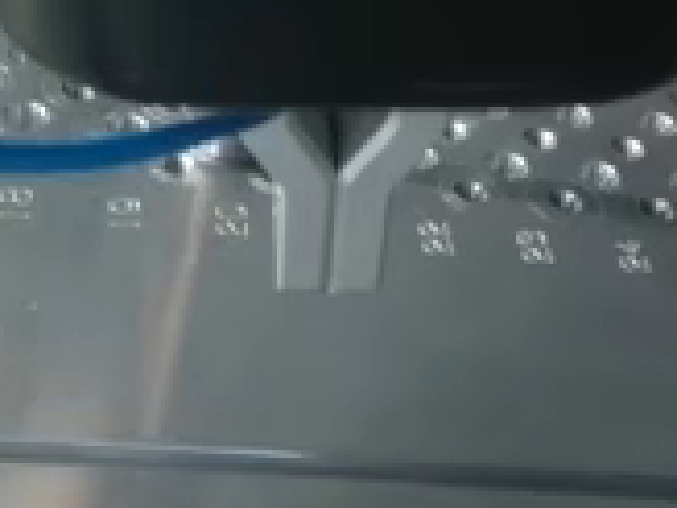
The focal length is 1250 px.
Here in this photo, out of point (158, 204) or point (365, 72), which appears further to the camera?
point (158, 204)

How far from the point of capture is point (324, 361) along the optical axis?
0.212 metres

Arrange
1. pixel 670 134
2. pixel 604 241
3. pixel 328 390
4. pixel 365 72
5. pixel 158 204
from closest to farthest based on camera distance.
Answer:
pixel 365 72, pixel 328 390, pixel 158 204, pixel 604 241, pixel 670 134

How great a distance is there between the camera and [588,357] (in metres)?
0.228

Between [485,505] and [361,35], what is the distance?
127mm

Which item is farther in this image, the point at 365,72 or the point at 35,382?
the point at 35,382

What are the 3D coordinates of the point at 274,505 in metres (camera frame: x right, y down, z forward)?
(-0.010, 0.038, 0.189)

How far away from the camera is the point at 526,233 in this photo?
24.9 cm

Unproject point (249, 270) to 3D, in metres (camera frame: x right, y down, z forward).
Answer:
(-0.016, 0.003, 0.224)

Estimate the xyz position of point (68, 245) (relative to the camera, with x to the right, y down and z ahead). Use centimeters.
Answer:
(-4.7, -0.1, 21.7)

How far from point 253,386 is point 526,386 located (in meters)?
0.048

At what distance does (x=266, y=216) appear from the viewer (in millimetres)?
236

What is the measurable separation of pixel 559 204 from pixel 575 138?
0.023 m

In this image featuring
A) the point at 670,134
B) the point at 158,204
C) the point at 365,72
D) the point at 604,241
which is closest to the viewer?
the point at 365,72

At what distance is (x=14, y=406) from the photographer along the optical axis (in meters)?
0.189

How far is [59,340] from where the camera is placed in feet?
0.660

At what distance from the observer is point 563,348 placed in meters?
0.228

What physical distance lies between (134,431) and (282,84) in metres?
0.114

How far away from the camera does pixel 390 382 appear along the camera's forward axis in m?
0.212

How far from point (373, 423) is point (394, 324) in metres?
0.024

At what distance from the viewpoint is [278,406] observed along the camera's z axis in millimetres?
202

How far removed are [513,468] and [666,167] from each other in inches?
3.87

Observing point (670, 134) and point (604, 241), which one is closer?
point (604, 241)
